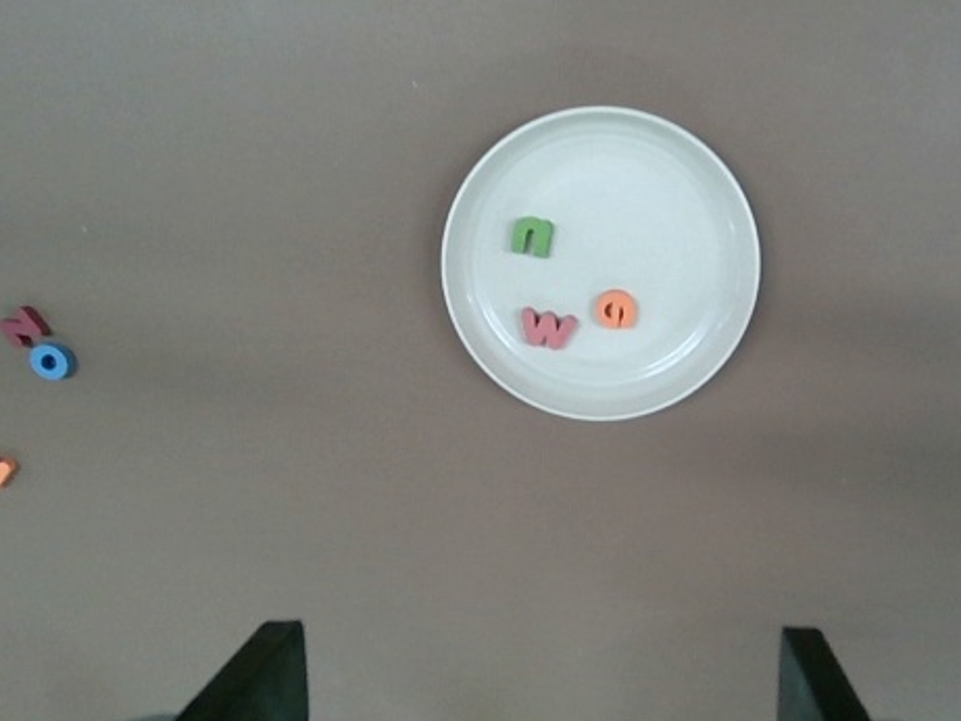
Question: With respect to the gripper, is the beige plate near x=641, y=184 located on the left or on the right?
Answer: Right.

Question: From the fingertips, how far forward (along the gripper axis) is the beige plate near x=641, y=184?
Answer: 0.358m.

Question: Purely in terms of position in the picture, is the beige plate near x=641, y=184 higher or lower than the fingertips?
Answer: Higher.

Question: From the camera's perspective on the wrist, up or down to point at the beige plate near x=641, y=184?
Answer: Up.

